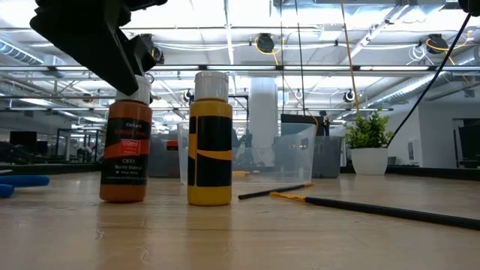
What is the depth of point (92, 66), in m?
0.19
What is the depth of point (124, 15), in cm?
25.3
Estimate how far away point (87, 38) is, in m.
0.19
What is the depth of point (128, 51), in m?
0.24
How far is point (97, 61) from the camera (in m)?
0.19
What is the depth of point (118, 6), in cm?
24.9
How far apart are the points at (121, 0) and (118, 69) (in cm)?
9.5
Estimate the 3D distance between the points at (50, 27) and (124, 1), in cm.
8.4
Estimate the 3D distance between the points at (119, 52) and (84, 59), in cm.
2.7
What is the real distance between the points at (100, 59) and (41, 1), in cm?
5.8
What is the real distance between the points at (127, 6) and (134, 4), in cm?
0.8
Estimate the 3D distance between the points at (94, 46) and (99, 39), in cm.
0.7
